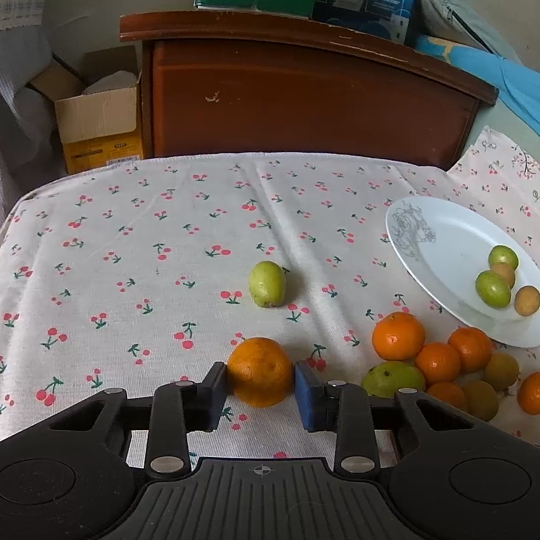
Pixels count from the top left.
### To shift the view from the single green fruit at 266,284 toward the larger green fruit at 392,378, should the camera pan left or right?
Right

### Measured horizontally, which side edge of the photo is a longer distance from the cherry-print cloth at 132,252: right or left?
Right

